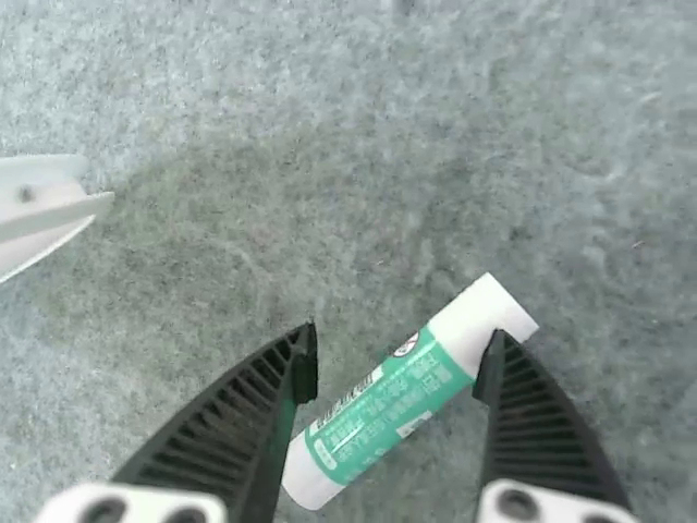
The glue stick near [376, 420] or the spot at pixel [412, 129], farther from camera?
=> That would be the spot at pixel [412, 129].
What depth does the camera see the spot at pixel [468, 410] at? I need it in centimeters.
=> The camera is 17.2 centimeters from the spot at pixel [468, 410].
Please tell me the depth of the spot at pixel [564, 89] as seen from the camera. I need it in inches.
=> 7.1 inches, roughly.
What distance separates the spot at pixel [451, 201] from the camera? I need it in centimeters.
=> Its depth is about 19.0 centimeters.
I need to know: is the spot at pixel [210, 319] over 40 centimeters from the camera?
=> no
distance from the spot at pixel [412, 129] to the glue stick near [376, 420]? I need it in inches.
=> Somewhere around 4.6 inches.
